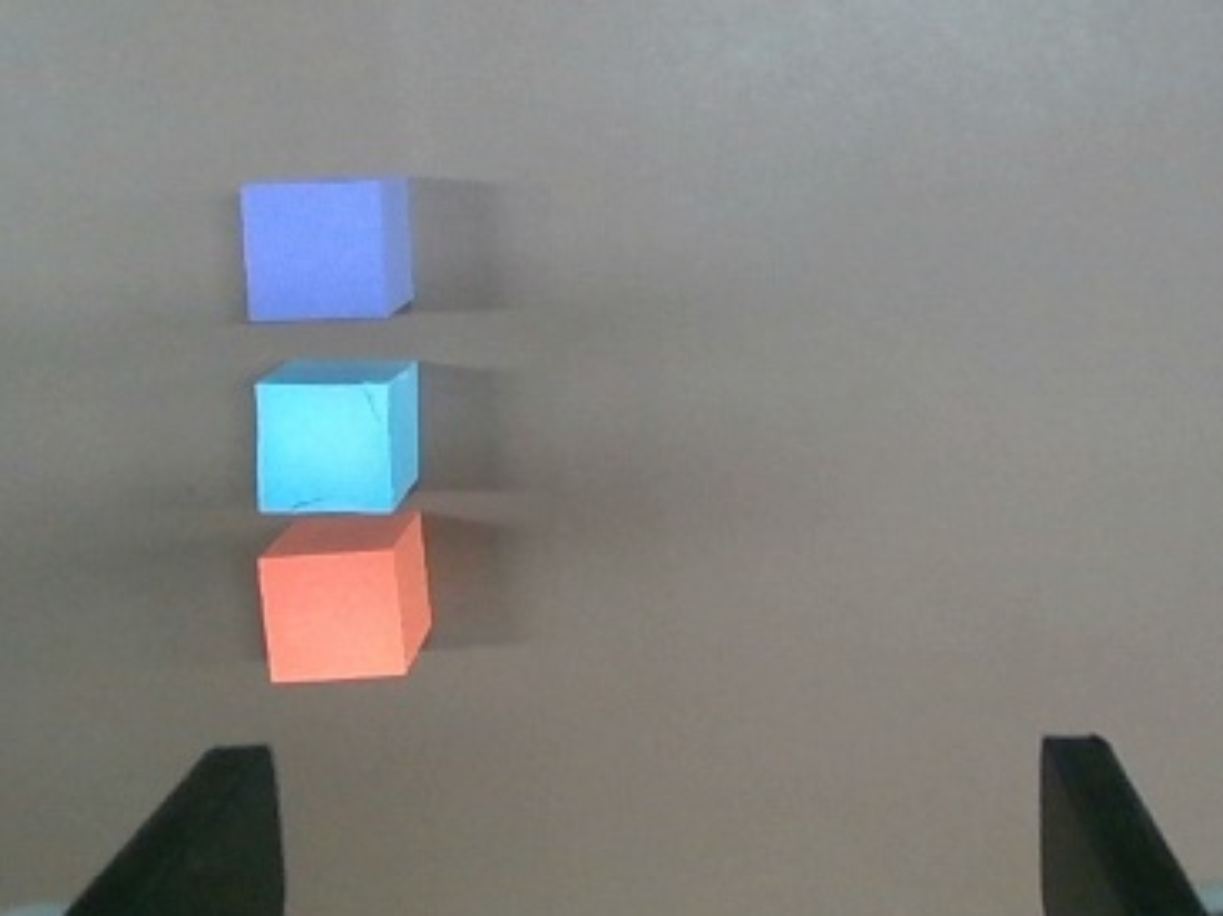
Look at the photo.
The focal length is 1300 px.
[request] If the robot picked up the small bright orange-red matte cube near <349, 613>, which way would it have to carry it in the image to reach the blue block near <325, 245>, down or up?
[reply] up
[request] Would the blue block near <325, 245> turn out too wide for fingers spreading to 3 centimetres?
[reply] Yes.
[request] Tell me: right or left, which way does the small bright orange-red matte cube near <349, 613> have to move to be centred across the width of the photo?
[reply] right
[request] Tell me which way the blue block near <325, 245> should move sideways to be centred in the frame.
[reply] right
